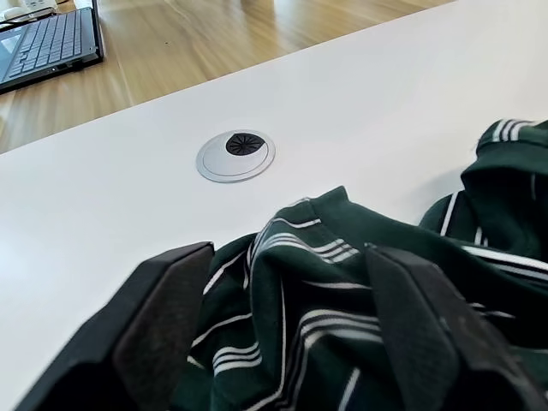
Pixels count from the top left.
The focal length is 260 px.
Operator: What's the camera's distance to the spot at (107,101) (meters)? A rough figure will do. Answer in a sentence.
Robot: The estimated depth of the spot at (107,101) from the camera is 0.30 meters.
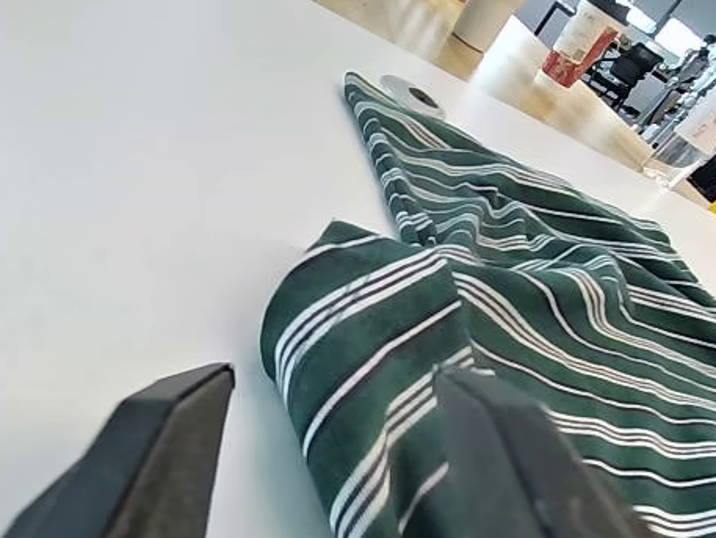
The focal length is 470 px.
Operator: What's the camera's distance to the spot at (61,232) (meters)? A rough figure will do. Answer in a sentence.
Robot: The estimated depth of the spot at (61,232) from the camera is 0.15 meters.
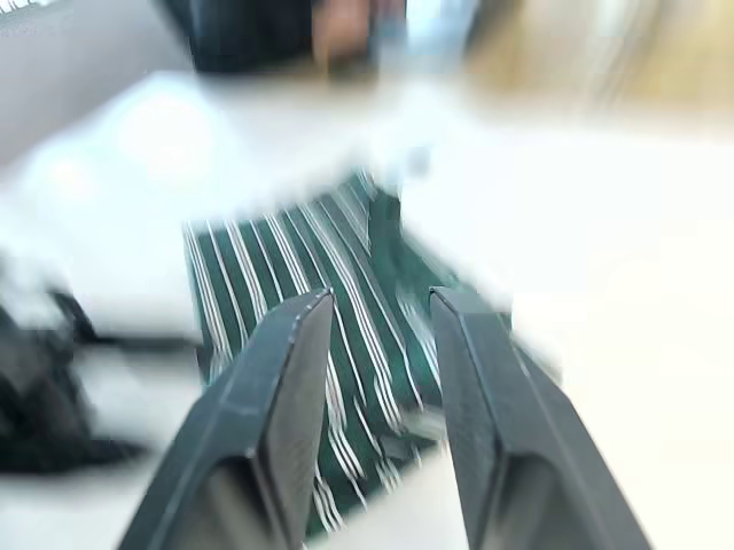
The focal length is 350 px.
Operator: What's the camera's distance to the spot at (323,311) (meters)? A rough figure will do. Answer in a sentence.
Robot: The estimated depth of the spot at (323,311) from the camera is 0.09 meters.
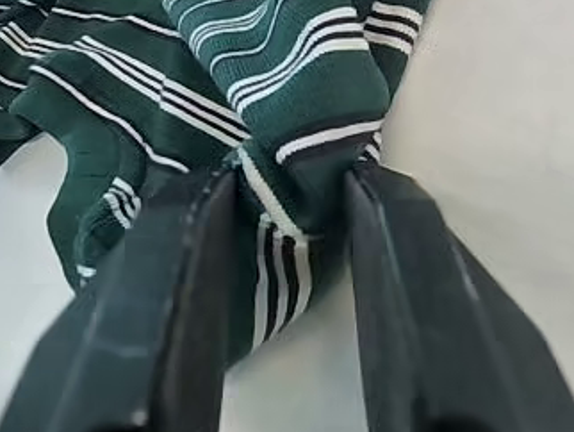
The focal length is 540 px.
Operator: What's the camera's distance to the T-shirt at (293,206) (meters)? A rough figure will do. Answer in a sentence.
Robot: The estimated depth of the T-shirt at (293,206) from the camera is 0.10 meters.
